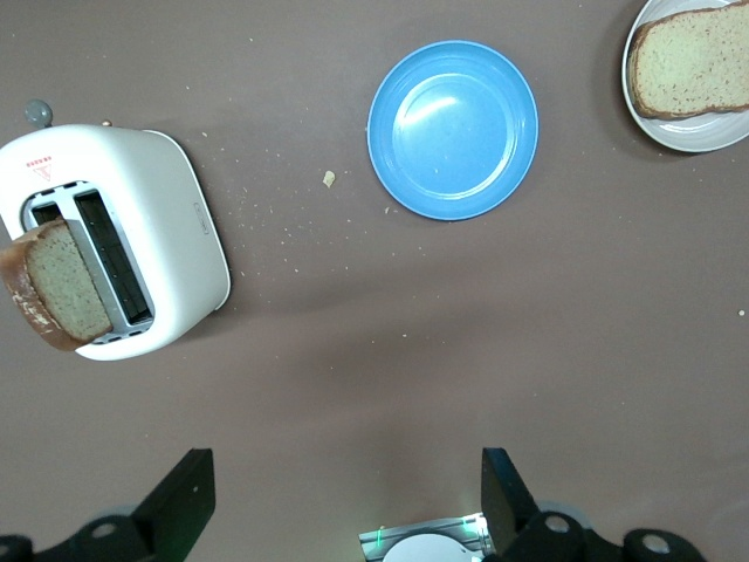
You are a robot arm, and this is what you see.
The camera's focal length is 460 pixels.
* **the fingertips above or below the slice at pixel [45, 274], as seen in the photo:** Below
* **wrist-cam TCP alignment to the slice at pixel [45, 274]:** Left 26.5 cm, then up 5.3 cm
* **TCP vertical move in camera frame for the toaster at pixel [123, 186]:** Up
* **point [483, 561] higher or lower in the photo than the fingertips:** Lower
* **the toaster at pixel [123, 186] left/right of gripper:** Left
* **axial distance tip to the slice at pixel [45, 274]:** 21.1 cm
